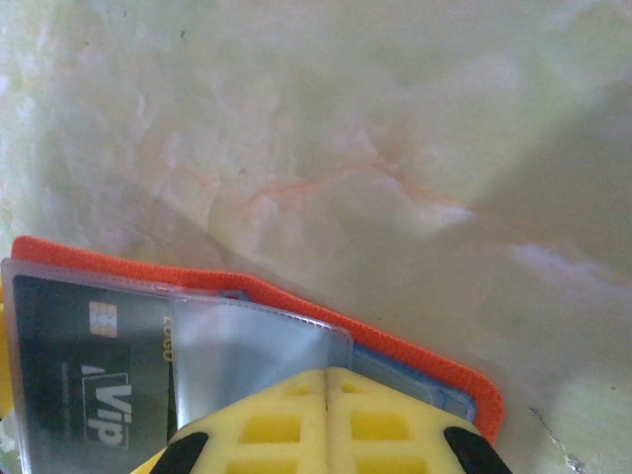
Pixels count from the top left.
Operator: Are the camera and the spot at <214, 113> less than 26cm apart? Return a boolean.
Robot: True
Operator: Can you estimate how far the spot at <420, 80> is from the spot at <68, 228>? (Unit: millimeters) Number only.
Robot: 159
